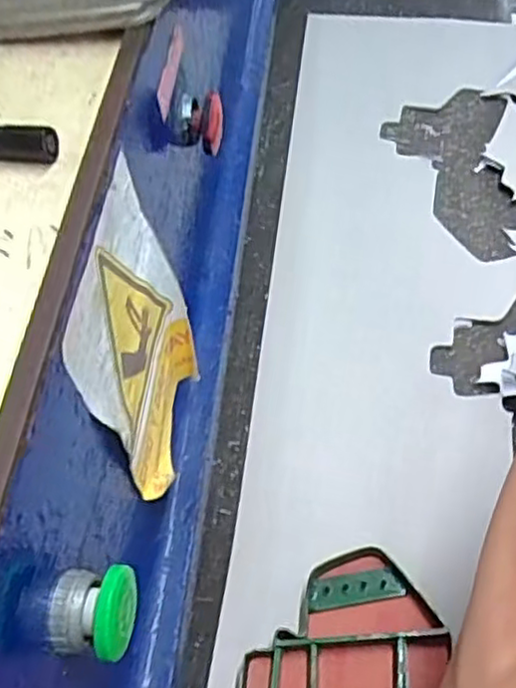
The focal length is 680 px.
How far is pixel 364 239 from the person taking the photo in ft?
2.374

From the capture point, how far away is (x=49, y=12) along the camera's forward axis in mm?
398

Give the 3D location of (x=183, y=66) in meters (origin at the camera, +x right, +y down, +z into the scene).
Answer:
(-0.044, -0.181, 0.481)

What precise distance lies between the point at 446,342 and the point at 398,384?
0.071 m

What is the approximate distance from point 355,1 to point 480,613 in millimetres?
892

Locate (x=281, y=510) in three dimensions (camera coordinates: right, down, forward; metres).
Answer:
(0.025, 0.154, 0.617)

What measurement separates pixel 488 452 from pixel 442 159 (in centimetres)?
38.9

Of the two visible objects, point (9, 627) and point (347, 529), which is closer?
point (9, 627)

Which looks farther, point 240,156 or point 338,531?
point 240,156

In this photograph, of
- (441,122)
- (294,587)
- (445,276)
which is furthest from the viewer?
(441,122)

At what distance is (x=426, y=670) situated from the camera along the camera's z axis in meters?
0.452

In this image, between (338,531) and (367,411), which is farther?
(367,411)

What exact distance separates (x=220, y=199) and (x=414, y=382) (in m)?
0.237

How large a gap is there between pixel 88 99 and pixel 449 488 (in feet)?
1.299

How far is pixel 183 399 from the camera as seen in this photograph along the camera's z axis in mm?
475

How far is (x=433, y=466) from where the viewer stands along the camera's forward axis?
57.6cm

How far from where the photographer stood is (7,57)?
16.19 inches

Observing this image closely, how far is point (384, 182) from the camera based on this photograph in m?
0.780

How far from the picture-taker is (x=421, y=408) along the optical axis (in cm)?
61.0

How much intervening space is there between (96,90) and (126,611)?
26.4 cm

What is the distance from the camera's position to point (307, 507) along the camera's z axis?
1.968 ft

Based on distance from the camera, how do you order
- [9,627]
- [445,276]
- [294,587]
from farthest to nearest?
[445,276] > [294,587] > [9,627]

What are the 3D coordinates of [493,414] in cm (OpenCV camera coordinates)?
(21.5, 6.5, 59.0)
